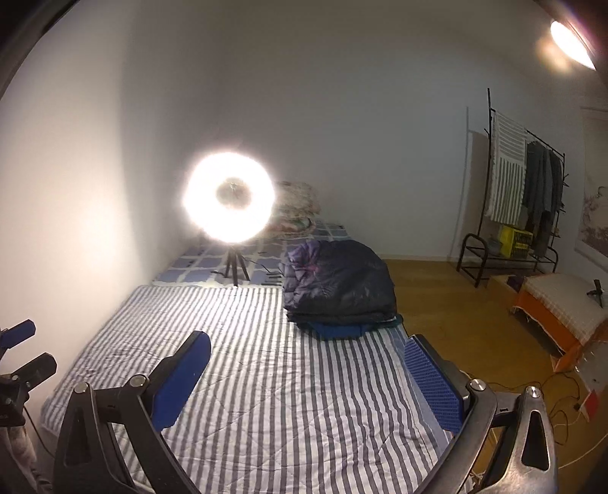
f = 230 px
<question>Need to know if the spot at (401, 405) is further from the camera than the bed located at (265, 380).</question>
<answer>no</answer>
